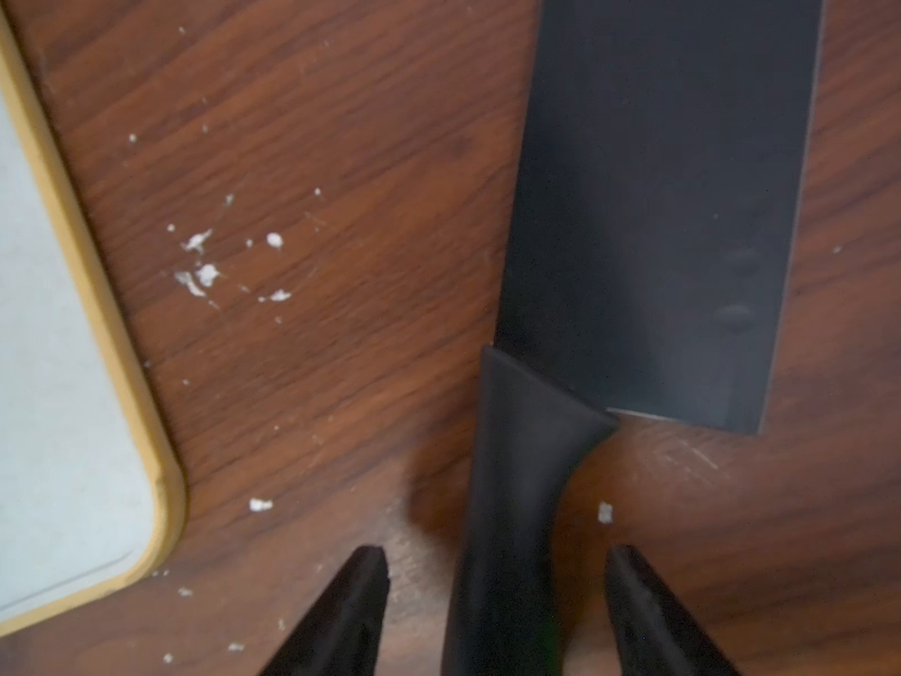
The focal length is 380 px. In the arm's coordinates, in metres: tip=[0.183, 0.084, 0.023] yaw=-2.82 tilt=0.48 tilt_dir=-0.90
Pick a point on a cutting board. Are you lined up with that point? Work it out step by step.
Cutting board: pixel (56, 489)
Going straight down, the gripper lands at: (480, 555)
Offset right in the image ≈ -0.140 m
Offset up in the image ≈ 0.003 m
Image right, in the arm's axes = (cos(yaw), sin(yaw)) = (cos(-2.82), sin(-2.82)) = (-0.949, -0.316)
Image up, in the arm's axes = (-sin(yaw), cos(yaw)) = (0.316, -0.949)
Move = offset right × image right + offset up × image up = -0.140 × (-0.949, -0.316) + 0.003 × (0.316, -0.949) = (0.134, 0.041) m
Target = tip + move = (0.183, 0.084) + (0.134, 0.041) = (0.317, 0.125) m
Length of the move = √(0.134² + 0.041²) = 0.140 m
Lined up (within 0.02 m)? 0.140 ≥ 0.02, so no
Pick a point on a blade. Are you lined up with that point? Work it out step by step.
Blade: pixel (667, 130)
Going straight down, the gripper lands at: (480, 555)
Offset right in the image ≈ 0.045 m
Offset up in the image ≈ 0.100 m
Image right, in the arm's axes = (cos(yaw), sin(yaw)) = (cos(-2.82), sin(-2.82)) = (-0.949, -0.316)
Image up, in the arm's axes = (-sin(yaw), cos(yaw)) = (0.316, -0.949)
Move = offset right × image right + offset up × image up = 0.045 × (-0.949, -0.316) + 0.100 × (0.316, -0.949) = (-0.011, -0.109) m
Target = tip + move = (0.183, 0.084) + (-0.011, -0.109) = (0.172, -0.025) m
Length of the move = √((-0.011)² + (-0.109)²) = 0.110 m
Lined up (within 0.02 m)? 0.110 ≥ 0.02, so no
